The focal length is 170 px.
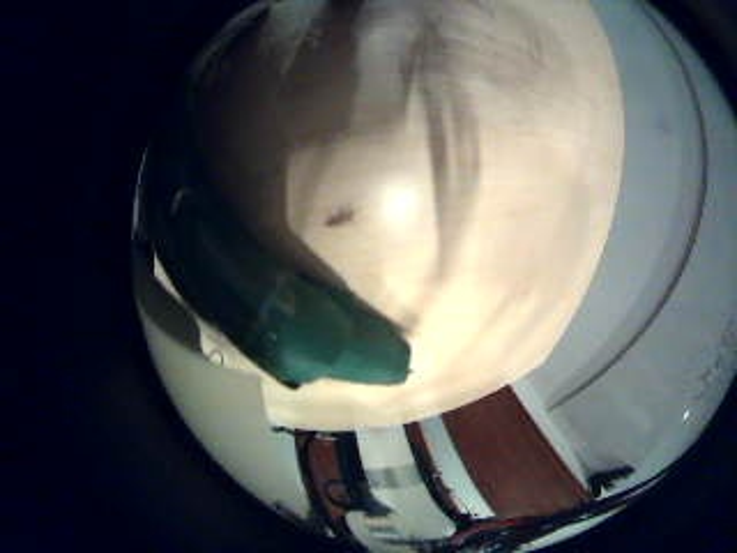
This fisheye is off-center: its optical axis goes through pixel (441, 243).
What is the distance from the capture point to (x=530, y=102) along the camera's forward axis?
5.4 cm

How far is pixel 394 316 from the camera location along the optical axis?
74 millimetres

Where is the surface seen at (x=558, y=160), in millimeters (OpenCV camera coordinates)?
(59, -43, 73)

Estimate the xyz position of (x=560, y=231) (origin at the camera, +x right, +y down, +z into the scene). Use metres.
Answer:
(0.074, -0.008, 0.097)

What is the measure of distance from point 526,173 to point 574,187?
1.83 inches

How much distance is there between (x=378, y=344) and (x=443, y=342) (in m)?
0.054

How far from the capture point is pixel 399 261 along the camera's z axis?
0.205 feet

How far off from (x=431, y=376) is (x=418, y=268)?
0.364ft

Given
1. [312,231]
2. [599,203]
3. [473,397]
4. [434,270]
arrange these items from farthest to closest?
[473,397], [599,203], [434,270], [312,231]

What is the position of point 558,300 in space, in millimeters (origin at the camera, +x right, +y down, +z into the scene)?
(112, 56, 145)

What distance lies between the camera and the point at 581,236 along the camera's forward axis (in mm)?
113

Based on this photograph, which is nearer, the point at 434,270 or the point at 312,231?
the point at 312,231

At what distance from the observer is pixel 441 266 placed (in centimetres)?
7.2

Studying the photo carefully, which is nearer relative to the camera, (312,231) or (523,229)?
(312,231)

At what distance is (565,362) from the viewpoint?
58.1cm

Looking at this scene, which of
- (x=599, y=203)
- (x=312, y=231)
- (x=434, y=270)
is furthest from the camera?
(x=599, y=203)

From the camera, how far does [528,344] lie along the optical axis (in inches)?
6.63

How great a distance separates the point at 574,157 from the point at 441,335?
0.425ft

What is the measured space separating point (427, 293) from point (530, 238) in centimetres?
6.1

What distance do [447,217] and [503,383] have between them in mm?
302

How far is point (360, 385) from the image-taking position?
3.85 inches

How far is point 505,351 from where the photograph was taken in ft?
0.485

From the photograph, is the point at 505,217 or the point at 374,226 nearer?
the point at 374,226
